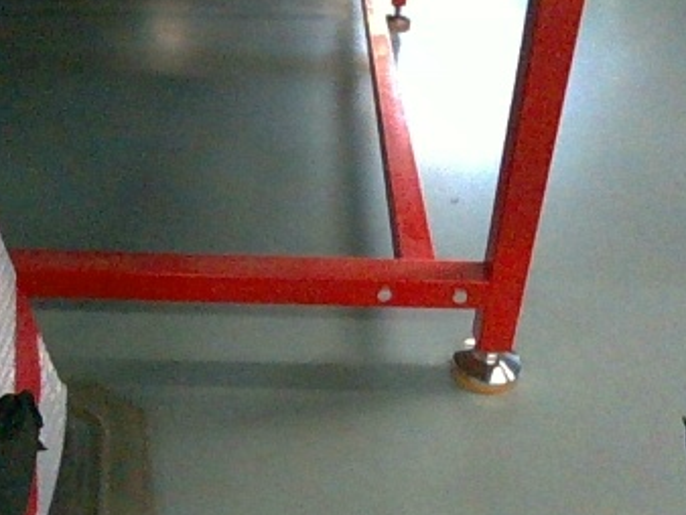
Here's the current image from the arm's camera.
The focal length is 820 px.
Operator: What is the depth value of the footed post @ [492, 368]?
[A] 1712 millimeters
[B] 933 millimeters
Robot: [B]
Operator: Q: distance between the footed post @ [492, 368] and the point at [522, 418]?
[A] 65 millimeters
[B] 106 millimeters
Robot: [A]
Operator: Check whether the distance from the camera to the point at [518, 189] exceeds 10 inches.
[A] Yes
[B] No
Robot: [A]
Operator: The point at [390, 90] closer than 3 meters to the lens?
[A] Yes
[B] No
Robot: [A]
